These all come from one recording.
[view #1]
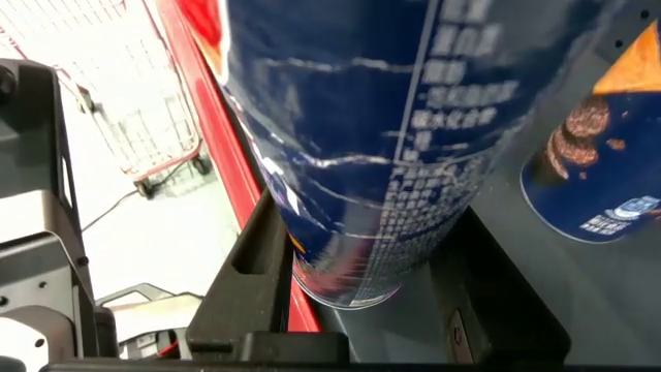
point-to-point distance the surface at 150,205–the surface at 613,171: 118.0 centimeters
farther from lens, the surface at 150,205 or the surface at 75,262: The surface at 150,205
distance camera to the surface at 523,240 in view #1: 19.0 centimeters
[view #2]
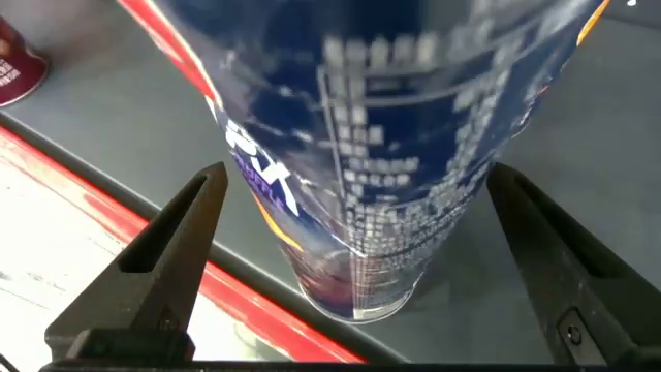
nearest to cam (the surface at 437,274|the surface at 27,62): The surface at 437,274
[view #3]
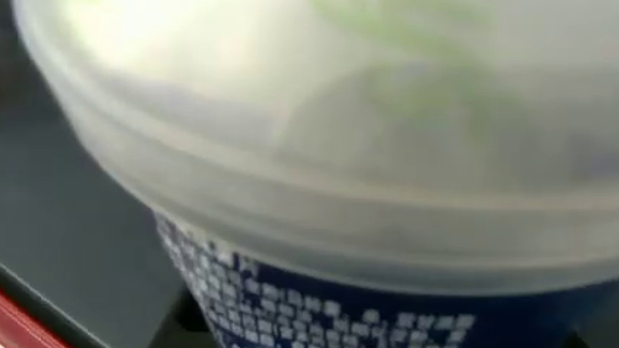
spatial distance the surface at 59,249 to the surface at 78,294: 3.2 centimeters
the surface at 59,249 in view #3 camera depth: 25.8 centimeters
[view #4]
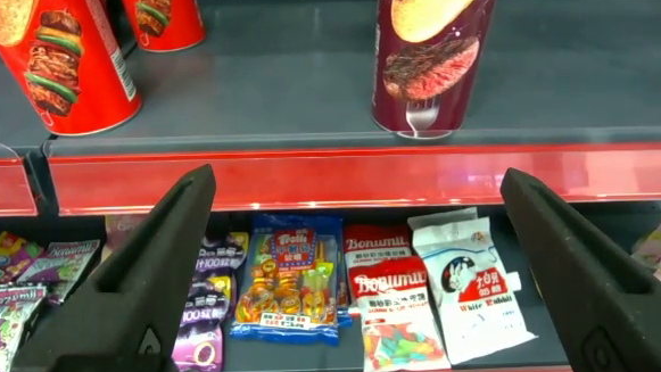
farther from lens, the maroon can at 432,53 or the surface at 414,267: The surface at 414,267
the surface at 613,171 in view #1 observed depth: 15.2 centimeters
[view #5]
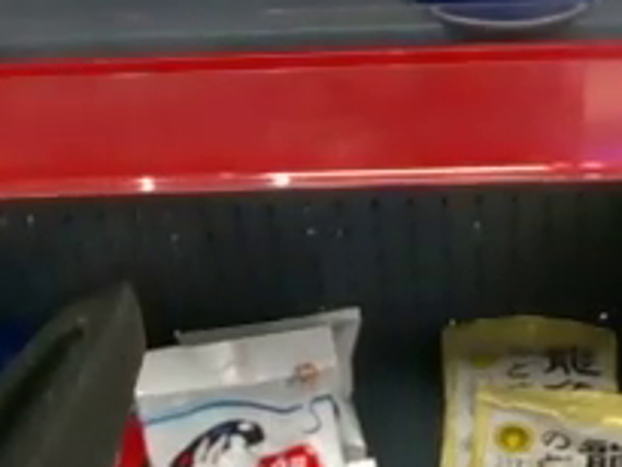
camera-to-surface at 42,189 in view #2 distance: 24.5 centimeters
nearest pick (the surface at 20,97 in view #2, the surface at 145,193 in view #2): The surface at 145,193 in view #2
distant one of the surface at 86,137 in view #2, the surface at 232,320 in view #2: The surface at 86,137 in view #2
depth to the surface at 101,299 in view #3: 24.1 centimeters
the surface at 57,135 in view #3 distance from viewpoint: 31.1 centimeters
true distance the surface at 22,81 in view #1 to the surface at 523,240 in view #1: 57.7 centimeters
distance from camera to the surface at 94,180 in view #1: 114.8 centimeters
